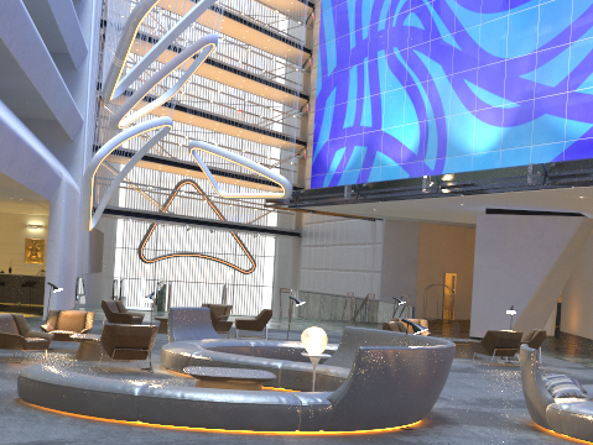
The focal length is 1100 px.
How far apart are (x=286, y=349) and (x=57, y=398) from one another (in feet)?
28.8

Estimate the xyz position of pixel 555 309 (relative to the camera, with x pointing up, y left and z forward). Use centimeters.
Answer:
(-315, -925, 4017)

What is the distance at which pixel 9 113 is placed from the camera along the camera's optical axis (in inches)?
900

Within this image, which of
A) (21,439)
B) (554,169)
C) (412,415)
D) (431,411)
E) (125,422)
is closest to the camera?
(21,439)

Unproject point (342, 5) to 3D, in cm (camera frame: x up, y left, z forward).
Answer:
(810, -168, 4156)

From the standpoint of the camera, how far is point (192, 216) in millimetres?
51610

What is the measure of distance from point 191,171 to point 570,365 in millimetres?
29565

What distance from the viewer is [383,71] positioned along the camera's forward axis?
3826 centimetres

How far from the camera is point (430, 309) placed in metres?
49.0

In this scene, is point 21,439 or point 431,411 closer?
point 21,439

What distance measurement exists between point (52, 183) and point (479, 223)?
44.5ft

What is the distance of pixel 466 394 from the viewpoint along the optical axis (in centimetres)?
1717

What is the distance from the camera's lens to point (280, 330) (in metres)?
32.2

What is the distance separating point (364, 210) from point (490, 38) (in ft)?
34.5

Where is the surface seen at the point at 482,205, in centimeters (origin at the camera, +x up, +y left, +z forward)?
(51, -579, 3499)

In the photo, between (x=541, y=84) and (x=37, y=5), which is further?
(x=37, y=5)

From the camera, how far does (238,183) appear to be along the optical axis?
58.1m

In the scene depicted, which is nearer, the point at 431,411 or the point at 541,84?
the point at 431,411

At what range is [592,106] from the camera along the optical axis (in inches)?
1108

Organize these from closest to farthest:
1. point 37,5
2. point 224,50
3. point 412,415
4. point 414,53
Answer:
point 412,415 → point 37,5 → point 414,53 → point 224,50

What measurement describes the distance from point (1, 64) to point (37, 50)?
367cm

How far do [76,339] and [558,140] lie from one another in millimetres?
15474

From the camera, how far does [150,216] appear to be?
48565mm
